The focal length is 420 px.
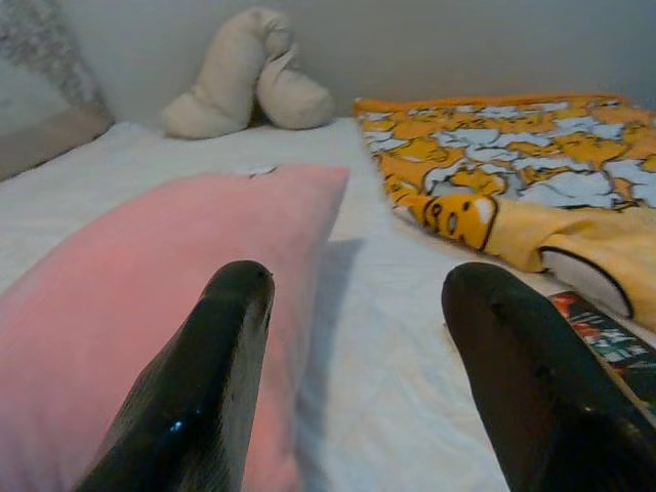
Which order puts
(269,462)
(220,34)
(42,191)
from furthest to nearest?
(220,34)
(42,191)
(269,462)

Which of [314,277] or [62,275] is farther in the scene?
[314,277]

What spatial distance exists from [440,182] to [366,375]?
17.13 inches

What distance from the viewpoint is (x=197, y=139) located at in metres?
1.114

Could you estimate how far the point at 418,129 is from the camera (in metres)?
1.013

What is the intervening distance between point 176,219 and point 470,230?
338 millimetres

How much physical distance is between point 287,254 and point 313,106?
2.838 ft

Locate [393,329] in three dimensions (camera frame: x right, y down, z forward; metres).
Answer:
(0.063, 0.081, 0.400)

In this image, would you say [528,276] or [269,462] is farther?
[528,276]

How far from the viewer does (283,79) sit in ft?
3.641

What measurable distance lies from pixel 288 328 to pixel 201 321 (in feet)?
0.660

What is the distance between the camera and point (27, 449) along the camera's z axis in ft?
0.649

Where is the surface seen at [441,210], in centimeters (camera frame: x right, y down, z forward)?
(14.7, -4.4, 53.6)

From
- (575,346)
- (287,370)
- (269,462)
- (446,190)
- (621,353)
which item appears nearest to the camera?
(575,346)

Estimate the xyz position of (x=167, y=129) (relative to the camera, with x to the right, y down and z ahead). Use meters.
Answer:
(-0.438, -0.317, 1.145)

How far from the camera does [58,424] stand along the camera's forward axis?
19.7cm

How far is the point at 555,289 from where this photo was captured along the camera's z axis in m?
0.428

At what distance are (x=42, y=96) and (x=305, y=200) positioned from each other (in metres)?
0.994

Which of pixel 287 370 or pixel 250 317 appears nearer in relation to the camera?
pixel 250 317

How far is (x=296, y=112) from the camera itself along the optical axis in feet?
3.624

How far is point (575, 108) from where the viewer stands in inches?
44.09

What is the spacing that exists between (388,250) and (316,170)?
15.1cm

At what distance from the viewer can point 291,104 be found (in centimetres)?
110.1
